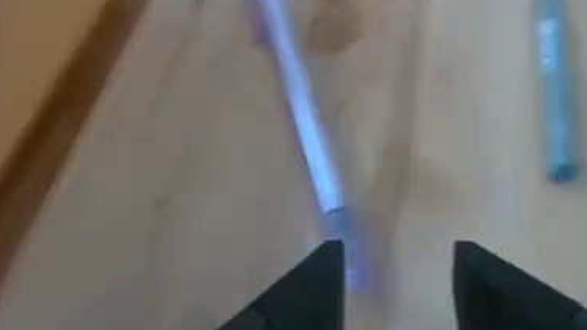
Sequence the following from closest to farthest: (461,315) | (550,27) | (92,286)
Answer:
(461,315) < (92,286) < (550,27)

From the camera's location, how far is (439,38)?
175mm

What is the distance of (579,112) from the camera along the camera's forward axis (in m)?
0.16

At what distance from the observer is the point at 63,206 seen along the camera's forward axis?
0.15 metres

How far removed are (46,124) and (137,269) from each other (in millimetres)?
55

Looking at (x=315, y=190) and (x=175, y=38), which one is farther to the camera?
(x=175, y=38)

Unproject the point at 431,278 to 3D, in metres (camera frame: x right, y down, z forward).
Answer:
(0.039, 0.032, 0.137)

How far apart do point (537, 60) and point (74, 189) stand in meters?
0.15

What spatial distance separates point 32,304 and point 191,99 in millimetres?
71

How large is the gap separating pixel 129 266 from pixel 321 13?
10.4 centimetres

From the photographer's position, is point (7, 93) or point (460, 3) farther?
point (460, 3)

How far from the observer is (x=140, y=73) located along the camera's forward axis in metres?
0.17

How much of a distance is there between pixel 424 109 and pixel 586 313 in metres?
0.10

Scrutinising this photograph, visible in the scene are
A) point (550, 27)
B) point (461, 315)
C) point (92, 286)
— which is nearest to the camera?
point (461, 315)

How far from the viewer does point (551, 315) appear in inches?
2.63

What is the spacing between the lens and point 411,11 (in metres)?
0.18

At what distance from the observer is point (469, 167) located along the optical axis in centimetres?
15.2

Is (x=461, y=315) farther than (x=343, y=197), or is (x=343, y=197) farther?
(x=343, y=197)

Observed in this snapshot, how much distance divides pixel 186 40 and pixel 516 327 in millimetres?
143

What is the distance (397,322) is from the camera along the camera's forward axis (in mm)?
132

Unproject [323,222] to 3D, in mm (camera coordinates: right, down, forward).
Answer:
(9, 16, 146)

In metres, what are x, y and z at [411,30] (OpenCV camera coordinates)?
(0.042, -0.047, 0.177)

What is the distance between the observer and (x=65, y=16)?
0.520 ft
